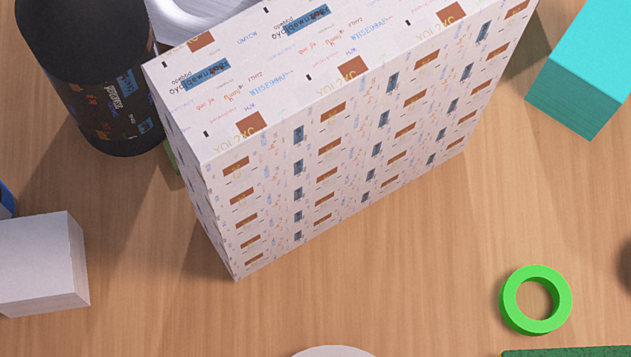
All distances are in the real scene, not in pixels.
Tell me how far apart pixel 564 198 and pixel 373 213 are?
14.5cm

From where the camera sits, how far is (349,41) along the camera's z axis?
507mm

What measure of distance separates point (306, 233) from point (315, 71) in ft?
0.885

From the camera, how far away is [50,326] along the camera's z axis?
76.2 centimetres

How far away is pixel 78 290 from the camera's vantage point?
727 mm

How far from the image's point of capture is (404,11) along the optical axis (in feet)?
1.679

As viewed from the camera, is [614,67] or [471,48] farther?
[614,67]

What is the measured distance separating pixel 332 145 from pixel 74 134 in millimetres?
293

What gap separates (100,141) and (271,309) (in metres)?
0.175

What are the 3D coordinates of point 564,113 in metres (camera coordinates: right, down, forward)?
(0.188, -0.049, 0.794)

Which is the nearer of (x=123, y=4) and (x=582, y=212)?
(x=123, y=4)

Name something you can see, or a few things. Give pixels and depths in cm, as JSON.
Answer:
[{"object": "block", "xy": [42, 265], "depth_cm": 71.6}]

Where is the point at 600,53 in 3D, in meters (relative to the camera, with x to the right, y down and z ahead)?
(0.199, -0.088, 0.737)

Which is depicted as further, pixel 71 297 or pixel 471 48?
pixel 71 297

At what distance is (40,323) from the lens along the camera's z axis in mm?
763

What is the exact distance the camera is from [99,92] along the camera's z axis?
668 mm

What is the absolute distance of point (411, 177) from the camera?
78.4 cm

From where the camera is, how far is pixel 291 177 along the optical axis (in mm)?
596
